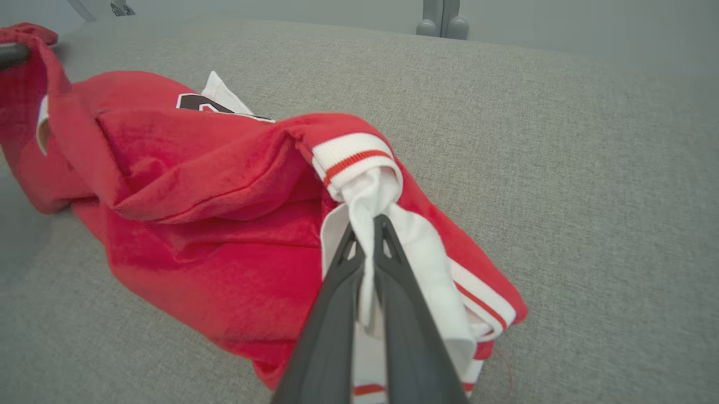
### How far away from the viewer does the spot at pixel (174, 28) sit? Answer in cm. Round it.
35

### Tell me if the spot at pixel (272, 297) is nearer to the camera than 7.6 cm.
No

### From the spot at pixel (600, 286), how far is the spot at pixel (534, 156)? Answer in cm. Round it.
9

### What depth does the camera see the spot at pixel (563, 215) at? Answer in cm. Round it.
16

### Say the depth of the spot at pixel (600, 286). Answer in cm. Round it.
14

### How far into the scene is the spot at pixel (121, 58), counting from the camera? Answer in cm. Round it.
32

